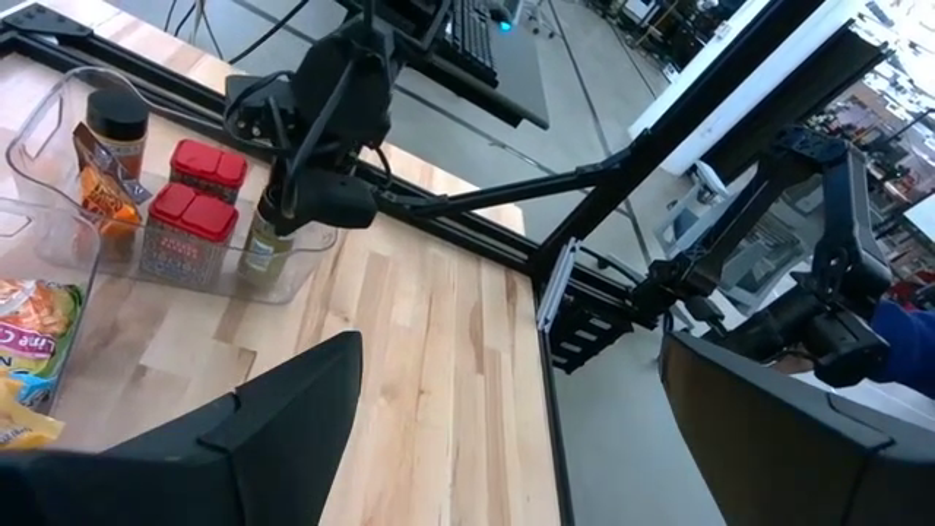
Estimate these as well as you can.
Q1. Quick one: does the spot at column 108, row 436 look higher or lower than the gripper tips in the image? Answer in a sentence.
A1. The spot at column 108, row 436 is lower in the image.

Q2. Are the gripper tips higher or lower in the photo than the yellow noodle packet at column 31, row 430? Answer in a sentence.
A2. The gripper tips are higher in the photo.

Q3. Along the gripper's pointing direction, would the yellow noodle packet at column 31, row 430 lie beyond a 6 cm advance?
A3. Yep

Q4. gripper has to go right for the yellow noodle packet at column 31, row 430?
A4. Nope

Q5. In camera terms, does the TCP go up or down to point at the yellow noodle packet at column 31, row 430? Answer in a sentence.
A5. It has to go down to point at the yellow noodle packet at column 31, row 430.

